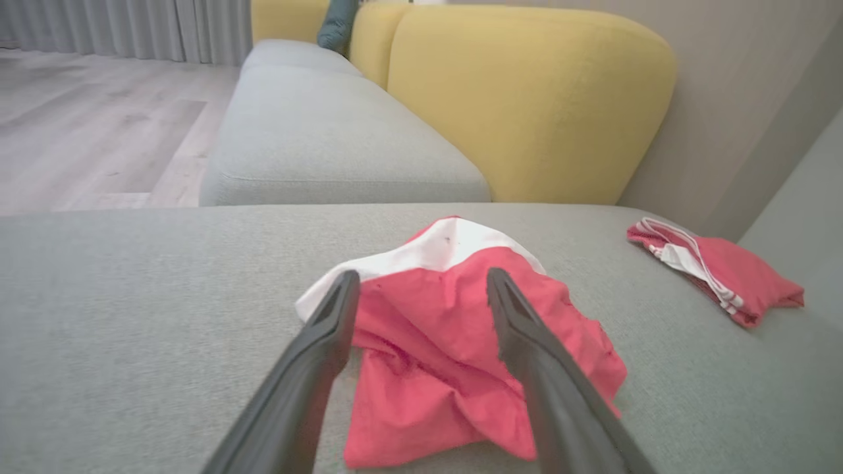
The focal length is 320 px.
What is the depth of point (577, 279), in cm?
34.6
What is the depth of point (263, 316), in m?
0.24
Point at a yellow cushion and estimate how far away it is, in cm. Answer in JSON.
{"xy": [537, 83], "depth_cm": 62.3}
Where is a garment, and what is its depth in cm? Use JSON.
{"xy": [440, 394], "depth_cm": 17.5}
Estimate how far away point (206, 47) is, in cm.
282.8
